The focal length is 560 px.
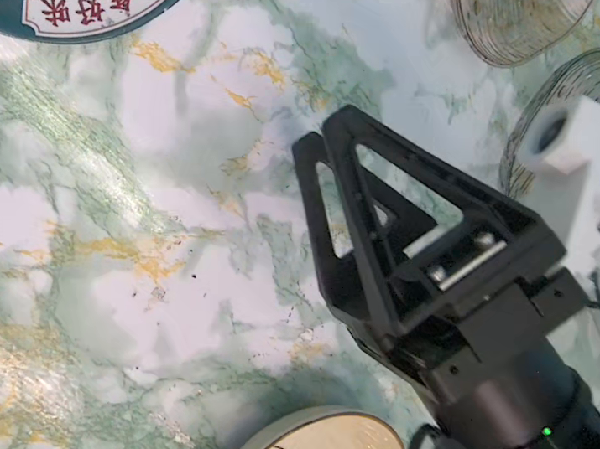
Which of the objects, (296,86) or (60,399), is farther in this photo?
(296,86)

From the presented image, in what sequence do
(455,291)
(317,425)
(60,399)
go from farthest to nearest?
(317,425)
(60,399)
(455,291)

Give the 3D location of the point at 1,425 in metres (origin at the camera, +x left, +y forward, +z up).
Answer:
(0.159, 0.286, -0.104)

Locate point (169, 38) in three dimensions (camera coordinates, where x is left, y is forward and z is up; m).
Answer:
(0.065, 0.277, 0.090)

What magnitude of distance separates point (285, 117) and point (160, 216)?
0.303ft

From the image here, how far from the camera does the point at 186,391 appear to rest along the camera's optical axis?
0.36 metres

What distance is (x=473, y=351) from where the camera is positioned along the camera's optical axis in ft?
0.78

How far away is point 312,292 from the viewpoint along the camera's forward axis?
1.316 feet

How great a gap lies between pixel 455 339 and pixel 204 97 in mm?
158

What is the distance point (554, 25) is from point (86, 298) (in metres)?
0.38

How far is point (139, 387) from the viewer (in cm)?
33.6

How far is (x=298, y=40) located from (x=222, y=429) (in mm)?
239

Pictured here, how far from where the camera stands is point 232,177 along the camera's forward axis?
0.33 meters

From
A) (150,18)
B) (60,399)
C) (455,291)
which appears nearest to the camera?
(455,291)

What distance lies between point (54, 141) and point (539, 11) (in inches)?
13.93

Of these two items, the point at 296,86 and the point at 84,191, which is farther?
the point at 296,86

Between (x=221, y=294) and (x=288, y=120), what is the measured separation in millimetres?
107

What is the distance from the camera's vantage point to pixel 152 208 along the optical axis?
0.30 metres

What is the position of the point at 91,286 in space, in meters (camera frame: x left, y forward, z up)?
(0.112, 0.294, -0.032)

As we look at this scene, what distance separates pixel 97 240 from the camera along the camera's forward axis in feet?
0.94

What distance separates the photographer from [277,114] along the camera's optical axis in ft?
1.10

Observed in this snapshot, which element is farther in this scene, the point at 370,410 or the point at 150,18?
the point at 370,410

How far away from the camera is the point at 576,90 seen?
0.50 meters
